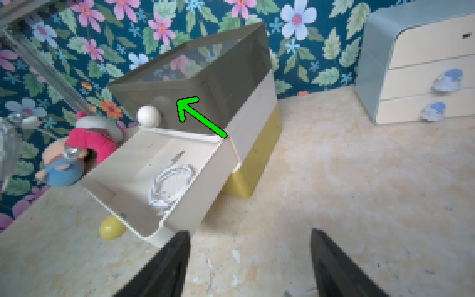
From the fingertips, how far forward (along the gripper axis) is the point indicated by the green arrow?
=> 134 mm
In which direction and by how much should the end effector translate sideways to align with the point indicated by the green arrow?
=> 80 mm to the left
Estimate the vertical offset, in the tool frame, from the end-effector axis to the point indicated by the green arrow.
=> 42 mm up
